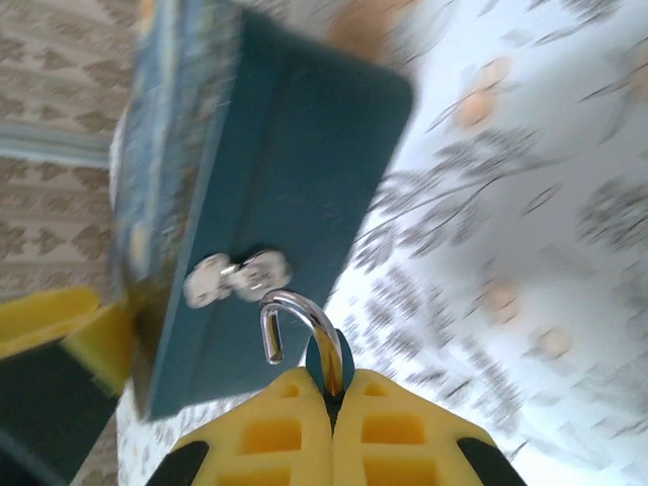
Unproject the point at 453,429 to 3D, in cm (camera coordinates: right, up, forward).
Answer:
(2.1, -3.1, 6.5)

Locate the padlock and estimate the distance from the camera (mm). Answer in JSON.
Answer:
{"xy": [343, 358], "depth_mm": 89}

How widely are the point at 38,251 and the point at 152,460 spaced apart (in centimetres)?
45.7

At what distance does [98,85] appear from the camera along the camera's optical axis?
62.2cm

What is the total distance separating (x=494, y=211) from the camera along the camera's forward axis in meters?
0.12

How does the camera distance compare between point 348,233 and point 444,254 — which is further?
point 348,233

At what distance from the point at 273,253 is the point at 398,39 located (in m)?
0.10

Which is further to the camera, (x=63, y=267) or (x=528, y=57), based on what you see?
(x=63, y=267)

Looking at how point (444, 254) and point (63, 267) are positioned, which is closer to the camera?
point (444, 254)

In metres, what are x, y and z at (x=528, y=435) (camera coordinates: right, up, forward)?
(0.058, -0.056, 0.113)

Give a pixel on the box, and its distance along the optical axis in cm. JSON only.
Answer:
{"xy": [295, 172], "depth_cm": 13.3}

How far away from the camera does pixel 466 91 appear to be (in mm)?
132

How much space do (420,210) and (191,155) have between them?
0.08 metres

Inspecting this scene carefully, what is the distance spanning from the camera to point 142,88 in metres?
0.18

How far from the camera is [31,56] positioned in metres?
0.55

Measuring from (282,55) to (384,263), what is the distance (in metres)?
0.09

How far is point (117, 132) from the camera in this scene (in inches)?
25.95

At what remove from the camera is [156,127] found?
158 millimetres

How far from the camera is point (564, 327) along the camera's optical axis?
10.6 centimetres
